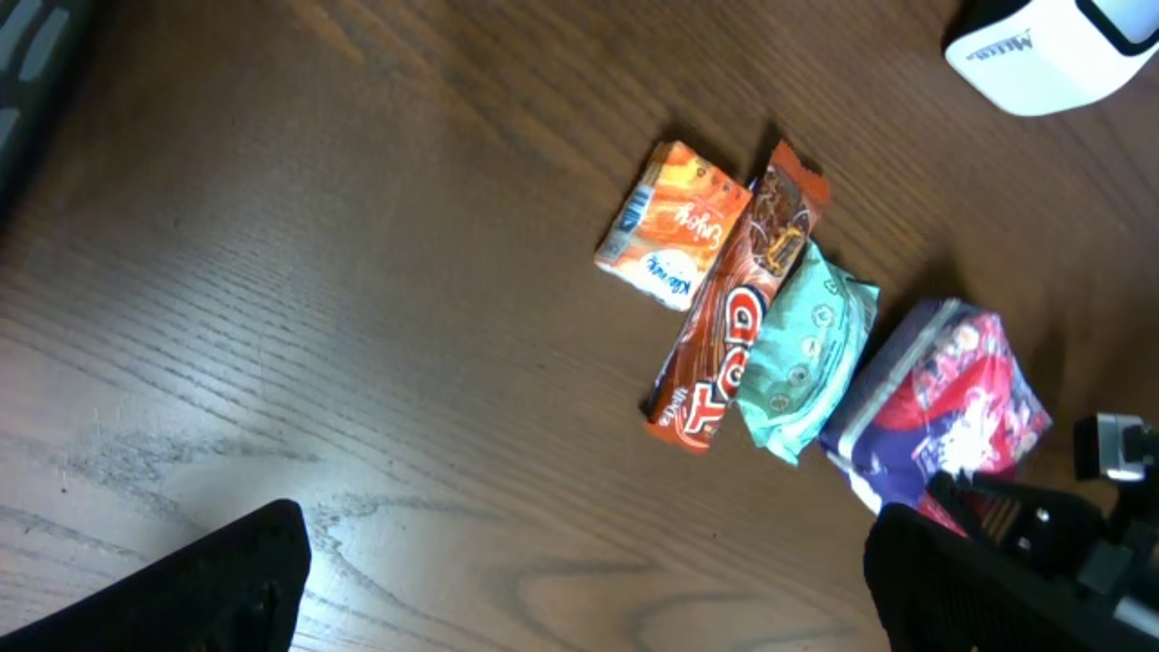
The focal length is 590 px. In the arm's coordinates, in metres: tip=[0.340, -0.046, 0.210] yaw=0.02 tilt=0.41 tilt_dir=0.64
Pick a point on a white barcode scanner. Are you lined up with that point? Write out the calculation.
White barcode scanner: pixel (1047, 53)
Spot straight below the gripper: (434, 302)
Error right in the image ≈ 0.321 m
Error up in the image ≈ 0.134 m
Image right, in the arm's axes = (cos(yaw), sin(yaw)) = (cos(0.02), sin(0.02)) = (1.000, 0.020)
Image up, in the arm's axes = (-sin(yaw), cos(yaw)) = (-0.020, 1.000)
Move = error right × image right + error up × image up = 0.321 × (1.000, 0.020) + 0.134 × (-0.020, 1.000) = (0.318, 0.140) m
Target = tip + move = (0.340, -0.046) + (0.318, 0.140) = (0.658, 0.094) m
Distance to move = √(0.318² + 0.140²) = 0.347 m
Lined up (within 0.02 m)? 0.347 ≥ 0.02, so no
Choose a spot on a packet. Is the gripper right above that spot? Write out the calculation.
Packet: pixel (698, 381)
Spot straight below the gripper: (434, 302)
Error right in the image ≈ 0.141 m
Error up in the image ≈ -0.047 m
Image right, in the arm's axes = (cos(yaw), sin(yaw)) = (cos(0.02), sin(0.02)) = (1.000, 0.020)
Image up, in the arm's axes = (-sin(yaw), cos(yaw)) = (-0.020, 1.000)
Move = error right × image right + error up × image up = 0.141 × (1.000, 0.020) + (-0.047) × (-0.020, 1.000) = (0.142, -0.044) m
Target = tip + move = (0.340, -0.046) + (0.142, -0.044) = (0.482, -0.090) m
Distance to move = √(0.142² + (-0.044)²) = 0.149 m
Lined up (within 0.02 m)? 0.149 ≥ 0.02, so no
